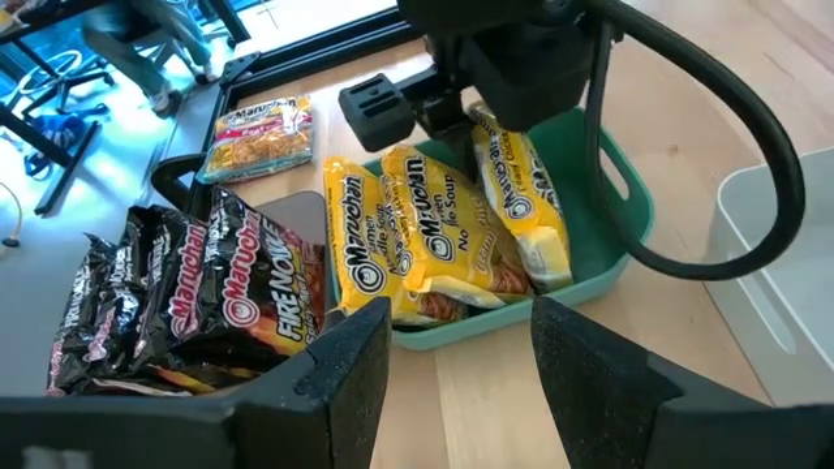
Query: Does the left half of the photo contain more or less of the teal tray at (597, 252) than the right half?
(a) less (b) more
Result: (a)
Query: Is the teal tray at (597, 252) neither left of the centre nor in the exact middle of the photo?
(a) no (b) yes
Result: (b)
